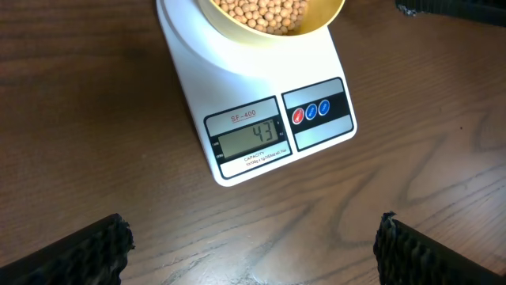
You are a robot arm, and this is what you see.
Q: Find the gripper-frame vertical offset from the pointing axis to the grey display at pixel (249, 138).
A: Move the gripper 2.1 cm down.
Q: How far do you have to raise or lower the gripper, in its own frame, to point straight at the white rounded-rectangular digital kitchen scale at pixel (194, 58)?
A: Move the gripper 4.1 cm up.
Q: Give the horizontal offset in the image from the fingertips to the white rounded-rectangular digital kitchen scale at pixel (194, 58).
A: My estimate is 4.9 cm to the left.
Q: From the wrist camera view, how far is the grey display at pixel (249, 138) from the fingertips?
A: It's 13.1 cm.
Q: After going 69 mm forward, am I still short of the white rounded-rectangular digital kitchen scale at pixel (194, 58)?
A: yes
